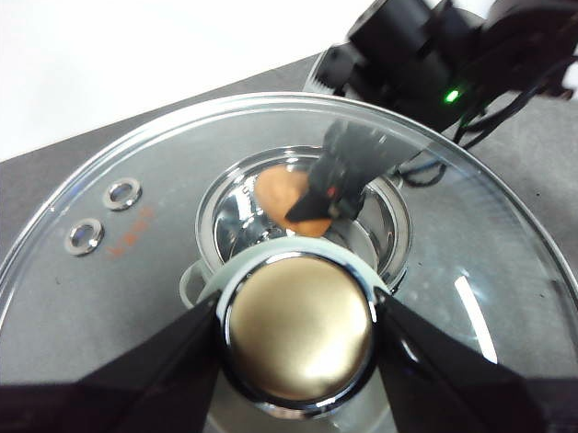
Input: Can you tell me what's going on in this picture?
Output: A clear lid with a gold-coloured knob is held in front of the camera, with a shiny metal pot and an orange-brown object behind it, and black robotic equipment at the upper right.
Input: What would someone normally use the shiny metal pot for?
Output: Cooking food
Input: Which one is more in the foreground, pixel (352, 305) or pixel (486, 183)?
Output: Pixel (352, 305), by the look of it.
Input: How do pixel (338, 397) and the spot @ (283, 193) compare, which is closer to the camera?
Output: That would be pixel (338, 397).
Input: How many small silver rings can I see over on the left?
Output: There are two small silver rings.
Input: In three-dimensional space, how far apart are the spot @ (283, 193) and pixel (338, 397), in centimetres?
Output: Best guess: 14.3 cm.
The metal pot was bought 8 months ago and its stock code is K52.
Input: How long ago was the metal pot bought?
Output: The metal pot was bought 8 months ago.
